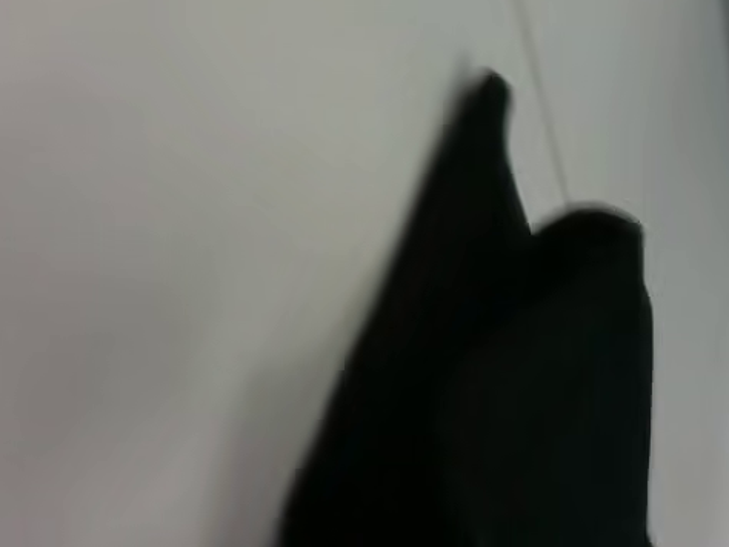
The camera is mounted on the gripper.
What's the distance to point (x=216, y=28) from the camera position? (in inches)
7.6

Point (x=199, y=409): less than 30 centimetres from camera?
Yes

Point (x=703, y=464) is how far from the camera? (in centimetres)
68.2

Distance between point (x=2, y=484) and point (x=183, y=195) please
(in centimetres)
6.6

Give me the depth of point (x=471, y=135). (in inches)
12.2

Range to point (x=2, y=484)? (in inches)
5.3

